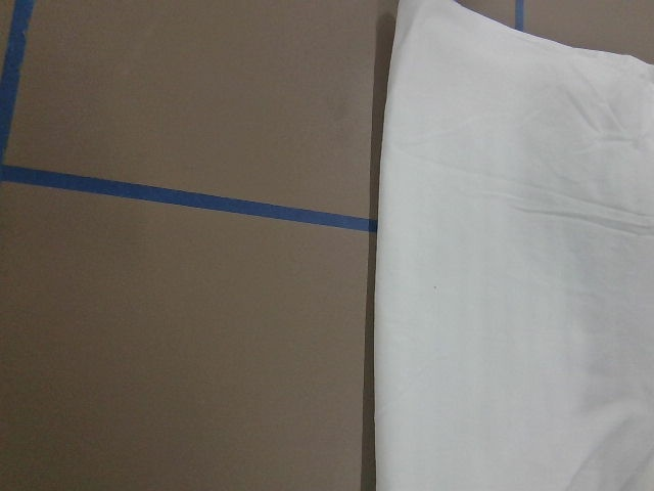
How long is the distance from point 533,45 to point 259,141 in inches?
11.38

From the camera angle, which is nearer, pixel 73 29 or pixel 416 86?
pixel 73 29

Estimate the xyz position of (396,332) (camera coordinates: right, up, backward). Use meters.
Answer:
(0.053, -0.065, -0.364)

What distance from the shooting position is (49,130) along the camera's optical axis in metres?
0.300

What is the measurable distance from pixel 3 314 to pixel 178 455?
0.137 meters

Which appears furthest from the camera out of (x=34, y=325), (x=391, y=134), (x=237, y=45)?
(x=391, y=134)

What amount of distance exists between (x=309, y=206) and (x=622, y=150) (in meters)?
0.339

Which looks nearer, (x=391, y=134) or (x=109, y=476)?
(x=109, y=476)

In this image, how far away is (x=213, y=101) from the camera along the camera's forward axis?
0.338 metres

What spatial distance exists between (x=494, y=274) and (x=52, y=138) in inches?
13.51

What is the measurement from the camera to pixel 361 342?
0.358 meters

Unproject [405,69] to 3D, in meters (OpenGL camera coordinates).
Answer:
(0.065, 0.149, -0.396)

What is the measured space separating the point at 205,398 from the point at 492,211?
0.275m

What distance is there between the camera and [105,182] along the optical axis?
1.012ft

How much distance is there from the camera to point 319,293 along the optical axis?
35.1cm

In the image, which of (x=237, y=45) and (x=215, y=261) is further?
(x=237, y=45)

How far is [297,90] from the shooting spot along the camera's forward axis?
362 millimetres

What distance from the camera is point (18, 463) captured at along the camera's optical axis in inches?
10.88

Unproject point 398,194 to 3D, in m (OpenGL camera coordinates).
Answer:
(0.056, 0.043, -0.379)

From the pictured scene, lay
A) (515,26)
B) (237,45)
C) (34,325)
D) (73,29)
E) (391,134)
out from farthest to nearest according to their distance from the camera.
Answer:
(515,26) → (391,134) → (237,45) → (73,29) → (34,325)

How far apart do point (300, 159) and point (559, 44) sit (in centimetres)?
29.7

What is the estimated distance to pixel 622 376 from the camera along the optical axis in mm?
435

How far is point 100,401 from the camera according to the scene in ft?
0.966
